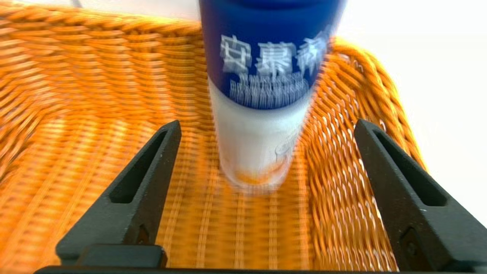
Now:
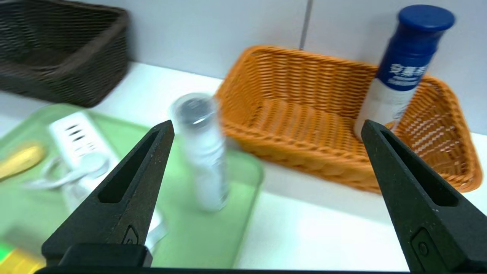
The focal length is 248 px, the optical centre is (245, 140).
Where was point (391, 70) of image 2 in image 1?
[226, 55]
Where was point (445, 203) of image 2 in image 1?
on the gripper
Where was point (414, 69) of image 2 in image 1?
[292, 48]
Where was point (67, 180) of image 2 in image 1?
out of view
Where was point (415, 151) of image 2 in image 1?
[332, 195]
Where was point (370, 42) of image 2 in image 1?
out of view
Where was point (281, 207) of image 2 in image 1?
out of view
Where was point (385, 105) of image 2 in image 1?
[248, 139]
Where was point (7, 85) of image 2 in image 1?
out of view
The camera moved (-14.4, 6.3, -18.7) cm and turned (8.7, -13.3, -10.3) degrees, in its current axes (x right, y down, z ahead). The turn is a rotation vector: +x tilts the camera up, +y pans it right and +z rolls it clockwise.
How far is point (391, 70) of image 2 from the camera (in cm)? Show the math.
Same point in image 1: (226, 55)
Lens distortion: small
Without the rotation = (226, 55) rotated by (-8.7, 13.3, 10.3) degrees = (295, 97)
Disparity in x = 295 - 391 = -96 px
Pixels from centre = 295 - 245 = 50 px
Depth = (focal length × move right - pixels from centre × move ahead) / disparity = (248 × (-14.4) - 50 × (-18.7)) / (-96) = (-3571.2 - (-935)) / (-96) = -2636.2 / (-96) = 27.5 cm
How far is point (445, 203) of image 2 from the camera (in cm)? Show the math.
Same point in image 1: it moves with the camera, so can't triangulate
Depth ≈ 8.1 cm
